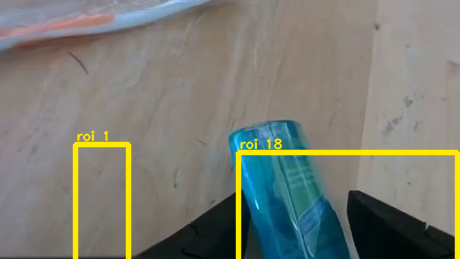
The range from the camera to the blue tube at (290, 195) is 3.2 in.
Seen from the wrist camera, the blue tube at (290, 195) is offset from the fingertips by 0.2 in to the left.
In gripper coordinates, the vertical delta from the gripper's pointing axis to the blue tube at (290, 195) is 0.6 in up.
